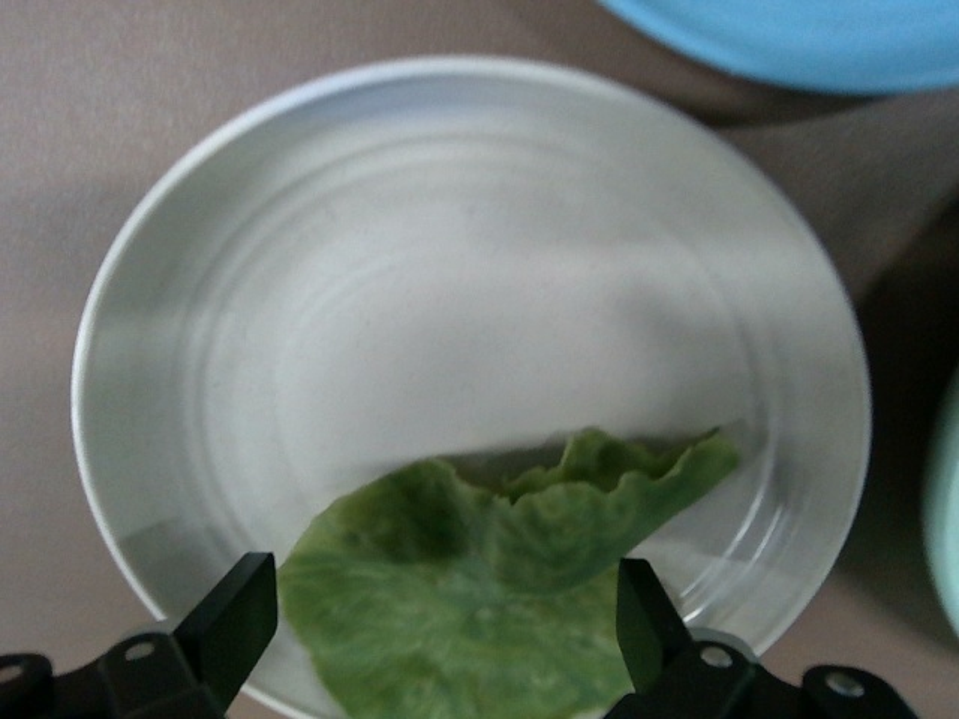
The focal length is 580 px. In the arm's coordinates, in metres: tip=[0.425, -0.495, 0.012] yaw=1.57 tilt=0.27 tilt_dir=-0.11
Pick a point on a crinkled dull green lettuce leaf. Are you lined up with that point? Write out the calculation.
Crinkled dull green lettuce leaf: at (444, 598)
Where the gripper would land: (450, 566)
Gap right in the image ≈ -0.002 m
Gap up in the image ≈ -0.013 m
Image right, in the arm's axes = (cos(yaw), sin(yaw)) = (cos(1.57), sin(1.57)) = (0.001, 1.000)
Image up, in the arm's axes = (-sin(yaw), cos(yaw)) = (-1.000, 0.001)
Move = gap right × image right + gap up × image up = -0.002 × (0.001, 1.000) + (-0.013) × (-1.000, 0.001) = (0.013, -0.002) m
Goal = tip + move = (0.425, -0.495) + (0.013, -0.002) = (0.438, -0.497) m
Length of the move = √(0.013² + (-0.002)²) = 0.013 m
Lined up (within 0.02 m)? 0.013 < 0.02, so yes
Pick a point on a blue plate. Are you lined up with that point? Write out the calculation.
Blue plate: at (827, 45)
Where the gripper would land: (450, 566)
Gap right in the image ≈ 0.083 m
Gap up in the image ≈ 0.134 m
Image right, in the arm's axes = (cos(yaw), sin(yaw)) = (cos(1.57), sin(1.57)) = (0.001, 1.000)
Image up, in the arm's axes = (-sin(yaw), cos(yaw)) = (-1.000, 0.001)
Move = gap right × image right + gap up × image up = 0.083 × (0.001, 1.000) + 0.134 × (-1.000, 0.001) = (-0.134, 0.083) m
Goal = tip + move = (0.425, -0.495) + (-0.134, 0.083) = (0.291, -0.412) m
Length of the move = √((-0.134)² + 0.083²) = 0.158 m
Lined up (within 0.02 m)? 0.158 ≥ 0.02, so no
